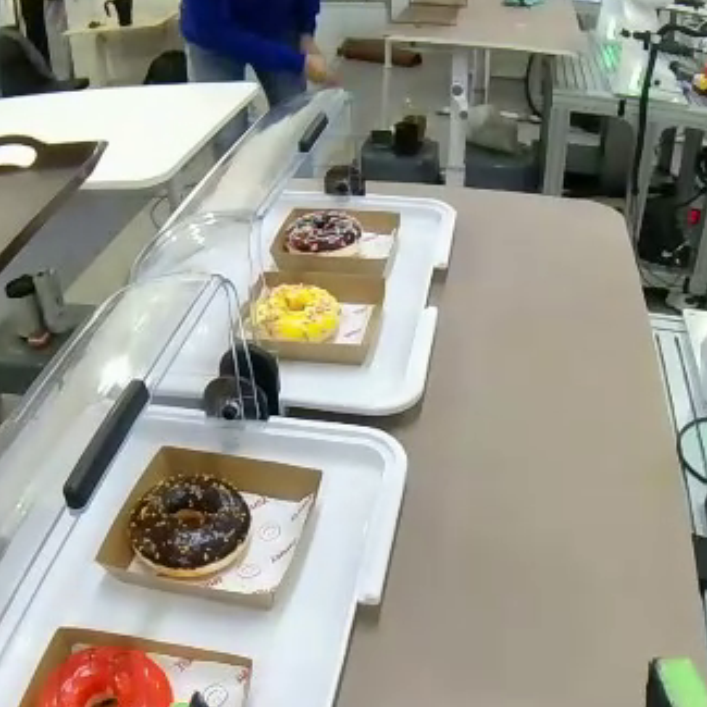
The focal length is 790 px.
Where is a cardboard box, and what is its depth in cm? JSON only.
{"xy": [286, 488], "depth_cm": 62.6}
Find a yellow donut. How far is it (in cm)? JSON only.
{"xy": [296, 312], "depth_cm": 78.7}
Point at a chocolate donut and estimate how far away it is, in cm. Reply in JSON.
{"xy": [190, 529], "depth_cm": 57.5}
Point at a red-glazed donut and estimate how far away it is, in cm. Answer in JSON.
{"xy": [103, 705], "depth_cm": 46.4}
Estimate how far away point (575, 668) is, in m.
0.523
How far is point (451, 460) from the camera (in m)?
0.675
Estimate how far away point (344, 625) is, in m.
0.534
